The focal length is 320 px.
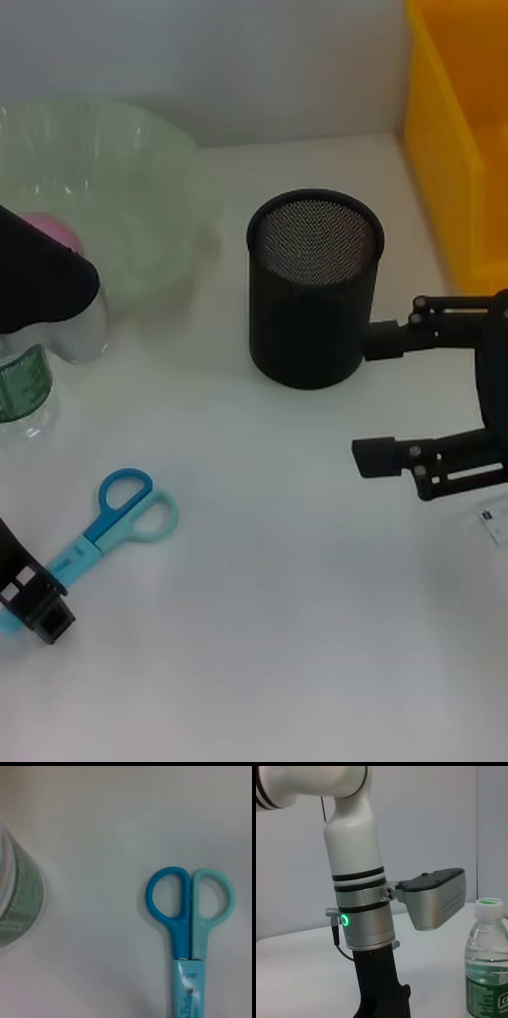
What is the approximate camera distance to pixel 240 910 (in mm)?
198

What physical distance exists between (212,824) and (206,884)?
38 mm

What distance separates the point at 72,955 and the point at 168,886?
71 millimetres

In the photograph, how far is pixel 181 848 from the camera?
201mm

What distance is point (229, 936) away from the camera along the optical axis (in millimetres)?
196

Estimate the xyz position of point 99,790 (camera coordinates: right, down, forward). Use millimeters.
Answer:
(-17, -64, 202)

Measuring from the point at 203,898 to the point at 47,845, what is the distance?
10.1 centimetres

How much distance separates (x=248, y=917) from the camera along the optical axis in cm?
19.8

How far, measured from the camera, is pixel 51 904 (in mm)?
191

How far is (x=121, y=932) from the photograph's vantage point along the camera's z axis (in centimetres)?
19.1

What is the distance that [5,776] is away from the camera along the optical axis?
7.82 inches

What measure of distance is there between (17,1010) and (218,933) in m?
0.125

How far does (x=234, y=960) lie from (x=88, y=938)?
0.088 metres

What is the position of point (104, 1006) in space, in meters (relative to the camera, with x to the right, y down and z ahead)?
(-0.013, 0.066, 0.185)

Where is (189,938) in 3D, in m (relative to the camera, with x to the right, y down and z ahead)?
(0.037, 0.028, 0.189)

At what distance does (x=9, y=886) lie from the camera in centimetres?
10.9

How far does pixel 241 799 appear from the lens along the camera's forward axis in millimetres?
207
